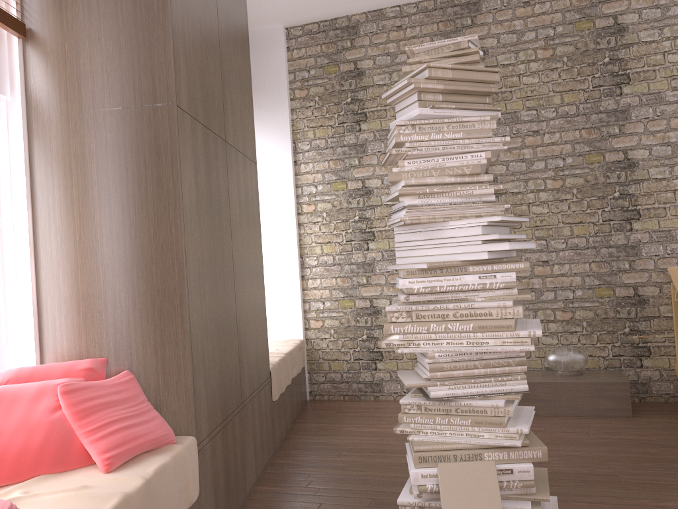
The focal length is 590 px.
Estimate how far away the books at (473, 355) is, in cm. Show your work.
Endpoints: (424, 356), (524, 354)
True span ≈ 42.9 cm
Span in the image = √((524 − 424)² + (356 − 354)²) = 100 px
Distance from the camera = focal length × true span / span in the image = 590 × 42.9 / 100 = 253.1 cm
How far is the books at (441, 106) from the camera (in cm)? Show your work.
Endpoints: (395, 115), (499, 108)
True span ≈ 46.0 cm
Span in the image = √((499 − 395)² + (115 − 108)²) = 104 px
Distance from the camera = focal length × true span / span in the image = 590 × 46.0 / 104 = 261.0 cm
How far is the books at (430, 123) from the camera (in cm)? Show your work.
Endpoints: (390, 130), (496, 119)
True span ≈ 46.9 cm
Span in the image = √((496 − 390)² + (130 − 119)²) = 107 px
Distance from the camera = focal length × true span / span in the image = 590 × 46.9 / 107 = 258.6 cm
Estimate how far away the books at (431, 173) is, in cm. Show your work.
Endpoints: (388, 178), (486, 166)
True span ≈ 43.3 cm
Span in the image = √((486 − 388)² + (178 − 166)²) = 99 px
Distance from the camera = focal length × true span / span in the image = 590 × 43.3 / 99 = 258.1 cm
